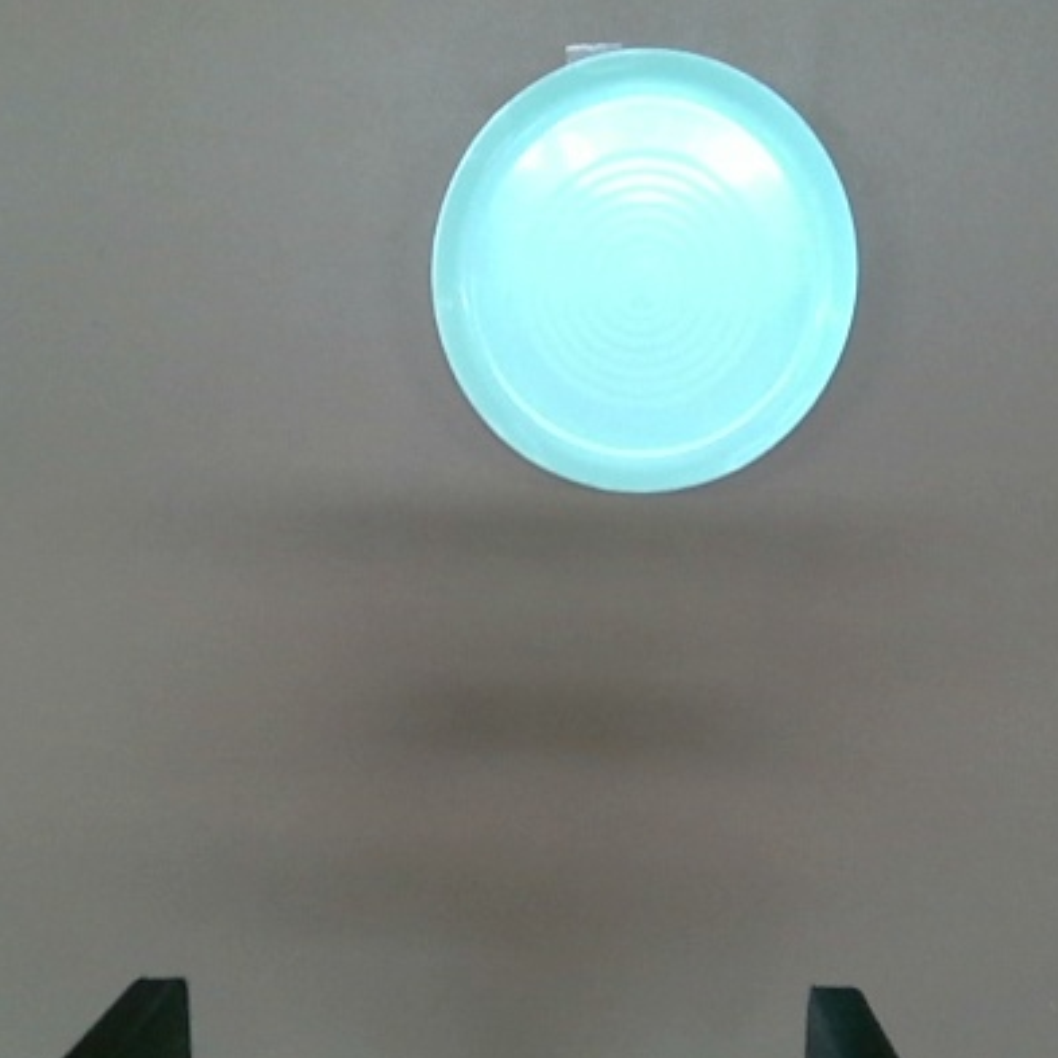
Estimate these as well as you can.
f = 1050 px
Measure the width of the plate from the image.
0.184 meters
The plate is how far from the camera?
0.459 meters
